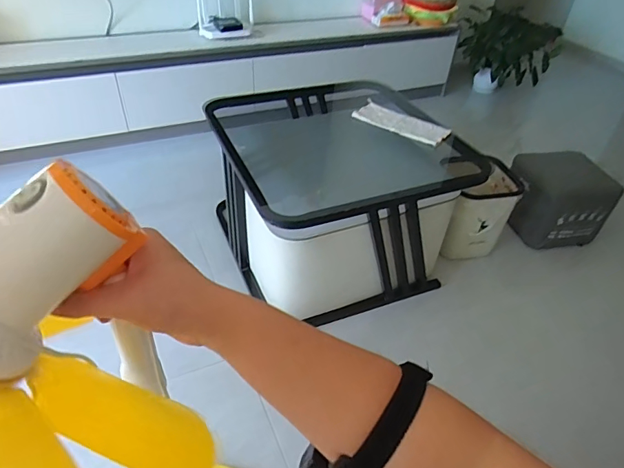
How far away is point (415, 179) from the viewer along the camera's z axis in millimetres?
1368

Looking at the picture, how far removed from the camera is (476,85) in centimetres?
249.0

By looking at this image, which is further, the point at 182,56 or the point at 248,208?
the point at 182,56

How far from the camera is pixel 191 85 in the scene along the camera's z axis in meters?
2.035

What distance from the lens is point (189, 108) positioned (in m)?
2.076

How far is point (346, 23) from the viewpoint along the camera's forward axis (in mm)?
2080

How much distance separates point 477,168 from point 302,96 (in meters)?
0.646

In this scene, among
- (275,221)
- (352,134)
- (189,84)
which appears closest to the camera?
(275,221)

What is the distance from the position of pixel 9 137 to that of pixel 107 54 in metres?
0.525

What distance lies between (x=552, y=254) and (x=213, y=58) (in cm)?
158.5

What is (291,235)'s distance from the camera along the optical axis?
43.47 inches

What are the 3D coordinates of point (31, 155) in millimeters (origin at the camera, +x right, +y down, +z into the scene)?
(-1148, -323, 1821)

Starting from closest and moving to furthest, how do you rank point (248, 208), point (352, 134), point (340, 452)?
point (340, 452), point (248, 208), point (352, 134)

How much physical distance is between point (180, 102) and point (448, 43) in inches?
55.40

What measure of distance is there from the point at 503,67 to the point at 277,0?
3.989 feet

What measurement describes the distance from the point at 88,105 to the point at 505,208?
1.627m

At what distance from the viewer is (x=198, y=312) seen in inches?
13.21

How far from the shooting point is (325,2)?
7.258 ft

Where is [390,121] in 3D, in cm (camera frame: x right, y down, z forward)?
(24.2, -34.5, 136.4)

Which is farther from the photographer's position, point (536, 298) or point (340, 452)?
point (536, 298)

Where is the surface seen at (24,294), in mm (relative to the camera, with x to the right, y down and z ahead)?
(-182, 38, 282)

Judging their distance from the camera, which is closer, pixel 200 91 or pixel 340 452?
pixel 340 452

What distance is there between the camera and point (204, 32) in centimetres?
186.4
